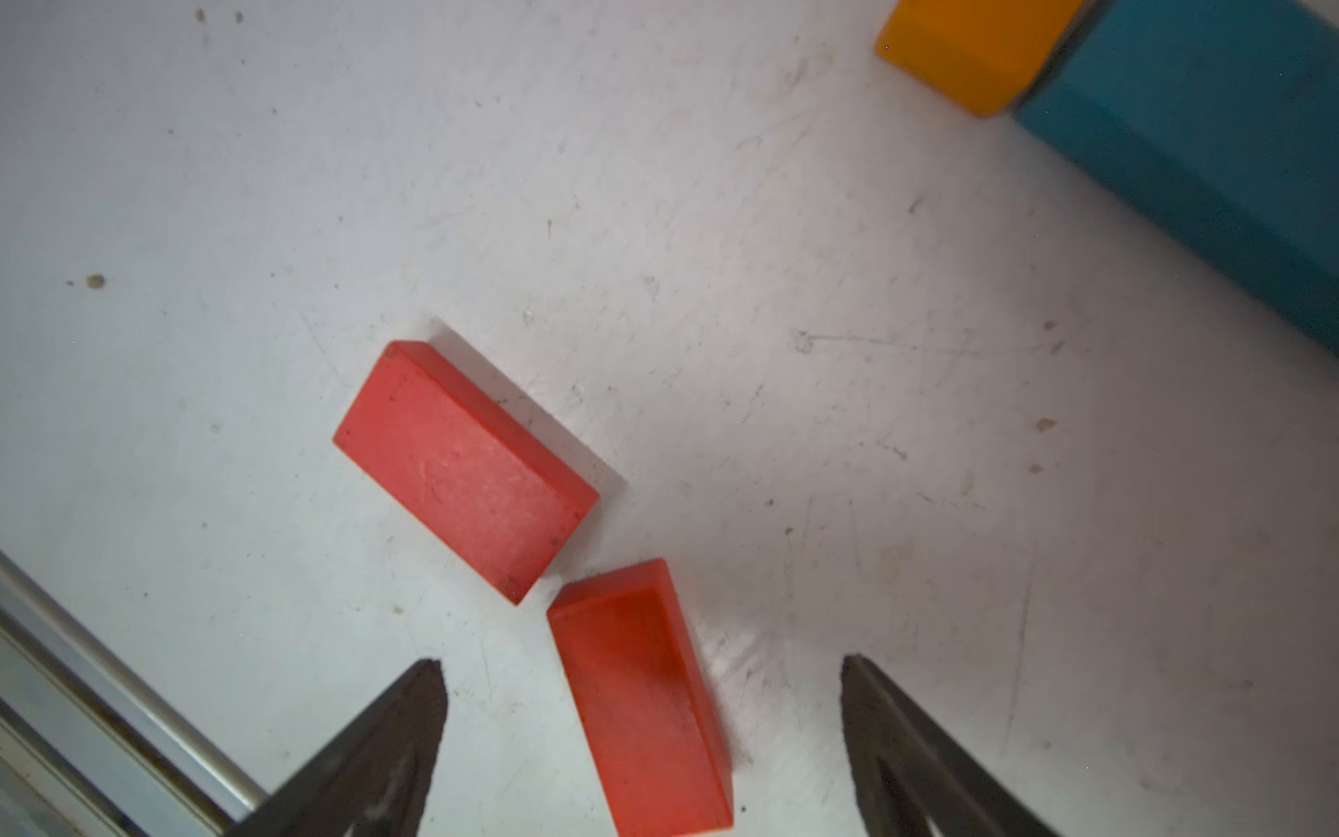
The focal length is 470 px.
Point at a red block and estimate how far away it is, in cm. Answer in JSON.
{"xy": [429, 437], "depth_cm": 11.2}
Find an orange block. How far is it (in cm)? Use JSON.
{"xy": [973, 47], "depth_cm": 8.8}
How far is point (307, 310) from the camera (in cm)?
12.8
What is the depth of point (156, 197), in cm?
13.1
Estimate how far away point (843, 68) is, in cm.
10.4
